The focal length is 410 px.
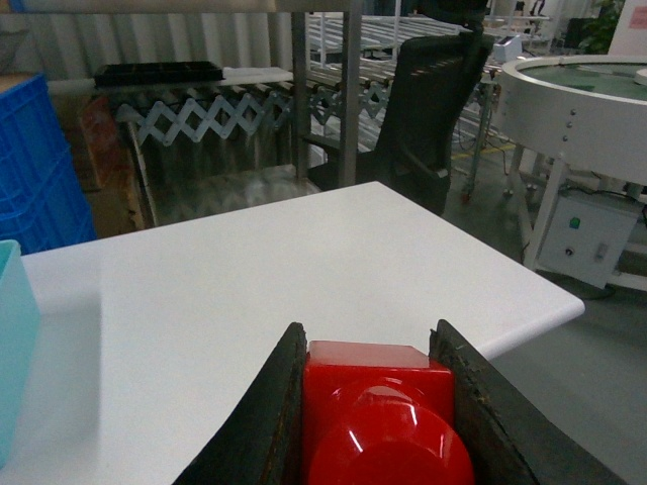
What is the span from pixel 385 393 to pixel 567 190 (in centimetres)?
177.9

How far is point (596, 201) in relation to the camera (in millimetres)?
1493

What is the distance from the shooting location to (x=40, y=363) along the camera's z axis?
448 mm

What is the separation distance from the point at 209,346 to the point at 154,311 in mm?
106

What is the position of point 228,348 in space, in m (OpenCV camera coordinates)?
(-0.117, 0.111, 0.472)

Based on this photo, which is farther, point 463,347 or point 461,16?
point 461,16

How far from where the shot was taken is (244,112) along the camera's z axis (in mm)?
1692

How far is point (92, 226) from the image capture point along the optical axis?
103.9 cm

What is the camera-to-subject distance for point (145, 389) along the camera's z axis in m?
0.421

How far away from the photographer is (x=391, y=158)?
142.9 cm

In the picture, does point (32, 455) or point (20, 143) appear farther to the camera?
point (20, 143)

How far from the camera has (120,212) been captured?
114.2cm

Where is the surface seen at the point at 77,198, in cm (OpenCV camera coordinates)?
(-59.8, -13.0, 96.0)

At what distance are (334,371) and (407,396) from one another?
0.60 inches

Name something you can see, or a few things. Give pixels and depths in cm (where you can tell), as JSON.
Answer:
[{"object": "red block", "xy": [380, 408], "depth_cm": 7.0}, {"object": "white desk", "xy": [252, 273]}]

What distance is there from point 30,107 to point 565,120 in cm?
157.1

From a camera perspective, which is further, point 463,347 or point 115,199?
point 115,199

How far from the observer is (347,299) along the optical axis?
55.5 cm
